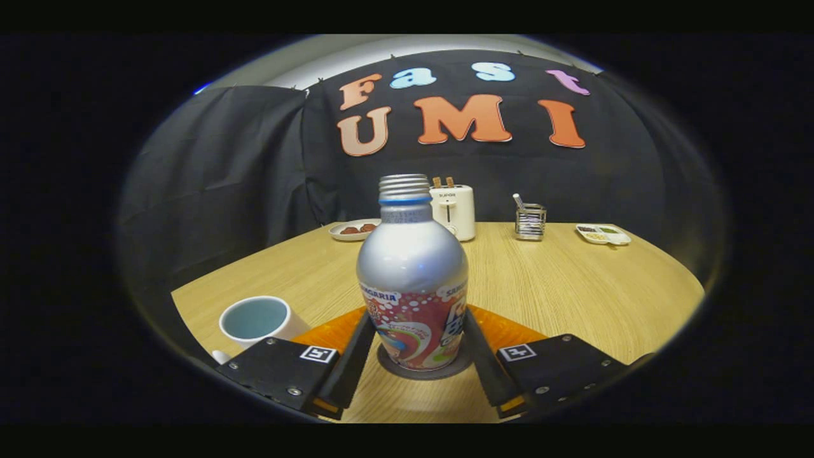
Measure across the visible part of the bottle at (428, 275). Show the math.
Real size ≈ 6.3 cm
Opposite edges: (357, 275), (467, 275)
Size in pixels = 467 − 357 = 110 px
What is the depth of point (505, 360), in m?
0.066
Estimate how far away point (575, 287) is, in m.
0.249
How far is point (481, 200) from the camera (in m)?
0.810
